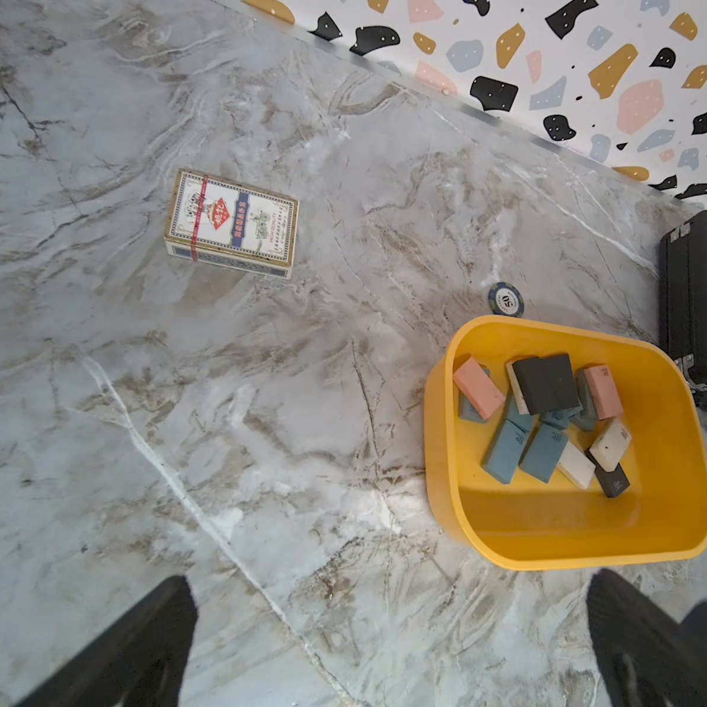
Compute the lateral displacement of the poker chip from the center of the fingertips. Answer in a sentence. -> The sideways correction needed to align the end effector with the poker chip is 112 mm to the right.
